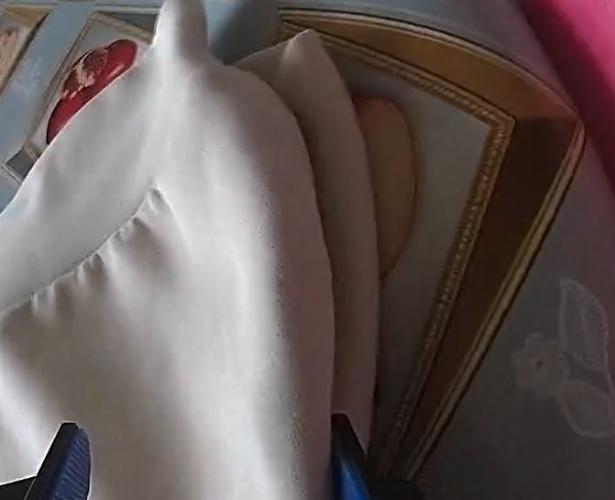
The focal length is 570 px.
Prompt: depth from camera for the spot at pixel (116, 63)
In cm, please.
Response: 29.8

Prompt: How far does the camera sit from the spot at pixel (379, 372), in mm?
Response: 144

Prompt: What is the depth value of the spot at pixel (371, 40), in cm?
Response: 17.6

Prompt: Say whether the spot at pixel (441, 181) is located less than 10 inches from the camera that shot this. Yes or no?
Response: yes

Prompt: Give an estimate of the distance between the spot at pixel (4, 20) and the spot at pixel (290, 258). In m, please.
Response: 0.478

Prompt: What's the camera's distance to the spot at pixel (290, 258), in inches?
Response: 5.4

